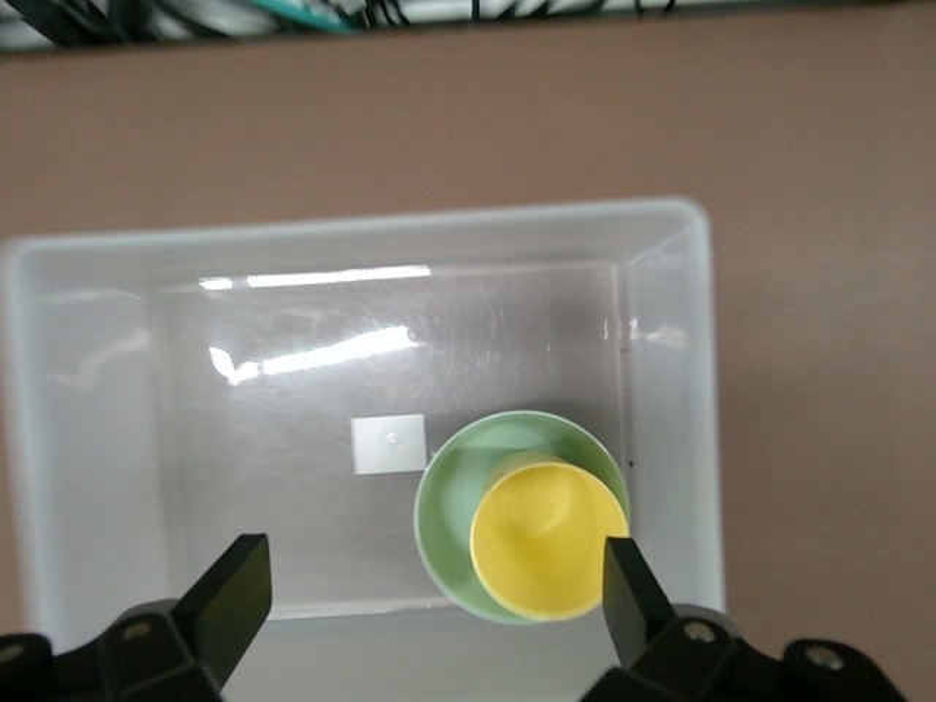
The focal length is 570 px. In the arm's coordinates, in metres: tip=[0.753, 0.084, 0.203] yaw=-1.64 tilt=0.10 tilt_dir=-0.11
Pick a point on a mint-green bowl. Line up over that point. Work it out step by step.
Mint-green bowl: pixel (454, 483)
Where the gripper would land: (454, 466)
Error right in the picture ≈ 0.000 m
Error up in the picture ≈ -0.010 m
Picture right, in the arm's axes = (cos(yaw), sin(yaw)) = (cos(-1.64), sin(-1.64)) = (-0.069, -0.998)
Picture up, in the arm's axes = (-sin(yaw), cos(yaw)) = (0.998, -0.069)
Move = error right × picture right + error up × picture up = 0.000 × (-0.069, -0.998) + (-0.010) × (0.998, -0.069) = (-0.010, 0.001) m
New position = tip + move = (0.753, 0.084) + (-0.010, 0.001) = (0.743, 0.085) m
Distance to move = √((-0.010)² + 0.001²) = 0.010 m
Lined up to begin with (within 0.02 m)? 0.010 < 0.02, so yes
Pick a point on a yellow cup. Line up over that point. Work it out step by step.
Yellow cup: pixel (544, 519)
Where the gripper would land: (454, 466)
Error right in the picture ≈ 0.051 m
Error up in the picture ≈ -0.030 m
Picture right, in the arm's axes = (cos(yaw), sin(yaw)) = (cos(-1.64), sin(-1.64)) = (-0.069, -0.998)
Picture up, in the arm's axes = (-sin(yaw), cos(yaw)) = (0.998, -0.069)
Move = error right × picture right + error up × picture up = 0.051 × (-0.069, -0.998) + (-0.030) × (0.998, -0.069) = (-0.033, -0.049) m
New position = tip + move = (0.753, 0.084) + (-0.033, -0.049) = (0.720, 0.035) m
Distance to move = √((-0.033)² + (-0.049)²) = 0.059 m
Lined up to begin with (within 0.02 m)? 0.059 ≥ 0.02, so no
